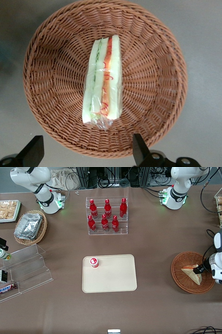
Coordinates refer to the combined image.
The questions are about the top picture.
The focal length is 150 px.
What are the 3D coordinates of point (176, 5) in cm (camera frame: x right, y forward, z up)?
(11.9, 27.6, 14.1)

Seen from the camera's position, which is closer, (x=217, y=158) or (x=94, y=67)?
(x=94, y=67)

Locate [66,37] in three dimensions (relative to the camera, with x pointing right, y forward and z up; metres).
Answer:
(-0.085, 0.290, 0.087)

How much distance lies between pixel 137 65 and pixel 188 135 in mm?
200

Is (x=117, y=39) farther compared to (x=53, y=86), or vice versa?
(x=53, y=86)

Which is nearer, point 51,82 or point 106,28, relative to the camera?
point 106,28

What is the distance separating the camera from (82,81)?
0.311 m

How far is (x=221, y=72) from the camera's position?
0.299 metres

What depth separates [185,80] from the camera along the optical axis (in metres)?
0.252

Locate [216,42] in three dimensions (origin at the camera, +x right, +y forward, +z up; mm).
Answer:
(199, 285, 78)

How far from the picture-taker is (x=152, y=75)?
0.977ft

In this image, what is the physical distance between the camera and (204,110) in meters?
0.322

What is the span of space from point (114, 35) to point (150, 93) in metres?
0.134

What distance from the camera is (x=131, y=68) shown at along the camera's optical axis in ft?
0.965

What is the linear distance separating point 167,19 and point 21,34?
0.968 feet

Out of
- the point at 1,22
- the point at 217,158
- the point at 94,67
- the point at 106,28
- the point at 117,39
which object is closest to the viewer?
the point at 94,67

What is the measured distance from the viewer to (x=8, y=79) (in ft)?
1.134

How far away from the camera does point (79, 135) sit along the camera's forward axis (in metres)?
0.328

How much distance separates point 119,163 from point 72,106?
18.7 cm

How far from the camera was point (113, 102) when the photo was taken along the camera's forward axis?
20.9 cm

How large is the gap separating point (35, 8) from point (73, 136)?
27.1cm

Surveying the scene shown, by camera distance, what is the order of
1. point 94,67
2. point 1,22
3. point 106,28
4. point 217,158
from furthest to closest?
point 217,158 → point 1,22 → point 106,28 → point 94,67

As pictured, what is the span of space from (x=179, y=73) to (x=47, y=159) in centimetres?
38.2
